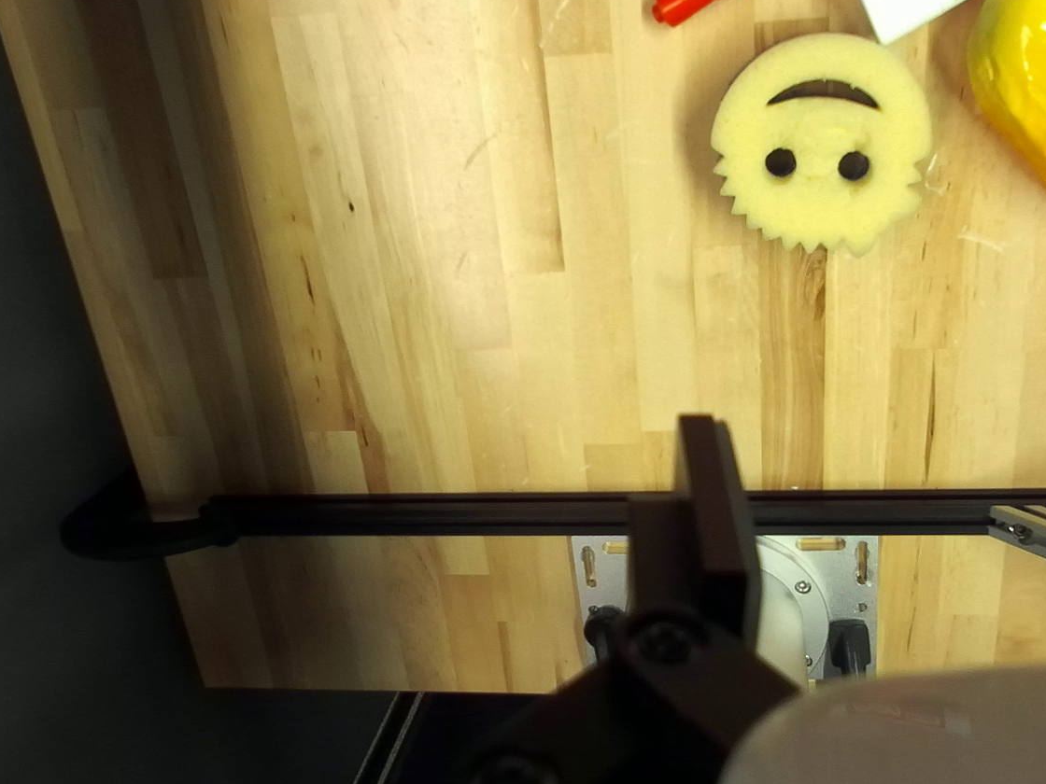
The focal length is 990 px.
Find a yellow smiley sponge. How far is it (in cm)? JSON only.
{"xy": [822, 122], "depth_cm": 46.6}
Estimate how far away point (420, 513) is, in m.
0.616
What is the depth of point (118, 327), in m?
0.604
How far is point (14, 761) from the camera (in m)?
0.583
